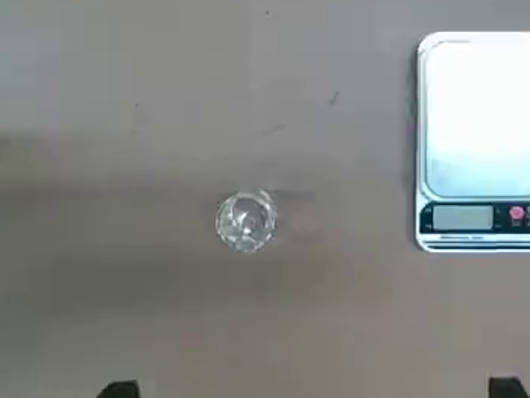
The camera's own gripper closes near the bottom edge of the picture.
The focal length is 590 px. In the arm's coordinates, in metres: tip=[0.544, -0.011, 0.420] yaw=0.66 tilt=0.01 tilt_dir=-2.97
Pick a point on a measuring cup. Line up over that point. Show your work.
Measuring cup: at (245, 221)
Where the gripper would land: (349, 185)
Offset right in the picture ≈ -0.100 m
Offset up in the picture ≈ -0.035 m
Picture right, in the arm's axes = (cos(yaw), sin(yaw)) = (cos(0.66), sin(0.66)) = (0.790, 0.613)
Picture up, in the arm's axes = (-sin(yaw), cos(yaw)) = (-0.613, 0.790)
Move = offset right × picture right + offset up × picture up = -0.100 × (0.790, 0.613) + (-0.035) × (-0.613, 0.790) = (-0.058, -0.089) m
Target = tip + move = (0.544, -0.011) + (-0.058, -0.089) = (0.486, -0.100) m
Length of the move = √((-0.058)² + (-0.089)²) = 0.106 m
Lined up before moving (within 0.02 m)? 0.106 ≥ 0.02, so no
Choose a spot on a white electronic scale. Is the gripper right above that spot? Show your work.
White electronic scale: at (500, 122)
Where the gripper would land: (349, 185)
Offset right in the picture ≈ 0.136 m
Offset up in the picture ≈ 0.060 m
Picture right, in the arm's axes = (cos(yaw), sin(yaw)) = (cos(0.66), sin(0.66)) = (0.790, 0.613)
Picture up, in the arm's axes = (-sin(yaw), cos(yaw)) = (-0.613, 0.790)
Move = offset right × picture right + offset up × picture up = 0.136 × (0.790, 0.613) + 0.060 × (-0.613, 0.790) = (0.071, 0.131) m
Target = tip + move = (0.544, -0.011) + (0.071, 0.131) = (0.615, 0.120) m
Length of the move = √(0.071² + 0.131²) = 0.149 m
Lined up (within 0.02 m)? 0.149 ≥ 0.02, so no
